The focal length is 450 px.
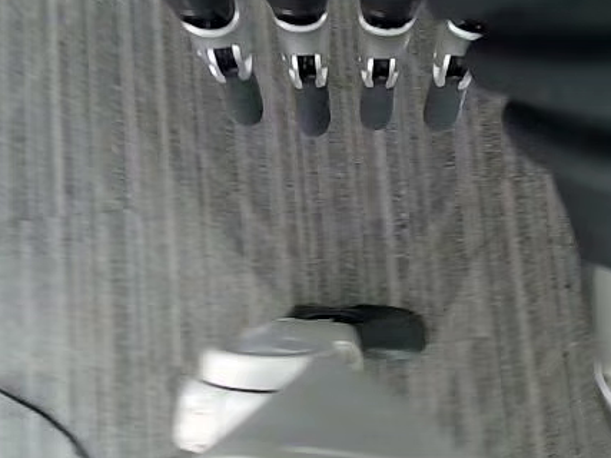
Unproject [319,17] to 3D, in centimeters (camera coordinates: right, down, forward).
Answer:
(0.5, -7.0, 14.6)

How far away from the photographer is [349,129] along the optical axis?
0.64 m

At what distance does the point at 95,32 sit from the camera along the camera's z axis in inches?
28.74

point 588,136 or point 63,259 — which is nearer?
point 588,136

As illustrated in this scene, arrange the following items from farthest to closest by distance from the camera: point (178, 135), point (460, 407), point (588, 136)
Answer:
point (178, 135) → point (460, 407) → point (588, 136)

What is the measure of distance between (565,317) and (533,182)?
7.32 inches

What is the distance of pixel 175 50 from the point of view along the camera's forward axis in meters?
0.70

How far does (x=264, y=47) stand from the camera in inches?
26.48

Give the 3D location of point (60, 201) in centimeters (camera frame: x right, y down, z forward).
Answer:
(-35.4, -4.2, 71.9)

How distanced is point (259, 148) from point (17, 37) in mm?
424

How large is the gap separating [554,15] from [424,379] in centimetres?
59.6

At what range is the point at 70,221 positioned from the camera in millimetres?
714

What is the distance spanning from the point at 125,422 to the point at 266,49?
0.57 m

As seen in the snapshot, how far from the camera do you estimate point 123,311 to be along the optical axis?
688 millimetres

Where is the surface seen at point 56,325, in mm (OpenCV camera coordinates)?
(-349, 137, 705)

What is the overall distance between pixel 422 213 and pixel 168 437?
0.47 meters

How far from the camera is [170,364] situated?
669mm

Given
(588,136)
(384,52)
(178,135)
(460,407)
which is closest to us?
(588,136)

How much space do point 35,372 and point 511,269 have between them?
685 millimetres

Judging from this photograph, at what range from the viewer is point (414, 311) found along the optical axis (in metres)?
0.60

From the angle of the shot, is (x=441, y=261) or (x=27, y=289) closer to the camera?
(x=441, y=261)

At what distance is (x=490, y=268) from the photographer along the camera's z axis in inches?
22.80

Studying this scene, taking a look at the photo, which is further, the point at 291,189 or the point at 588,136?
the point at 291,189
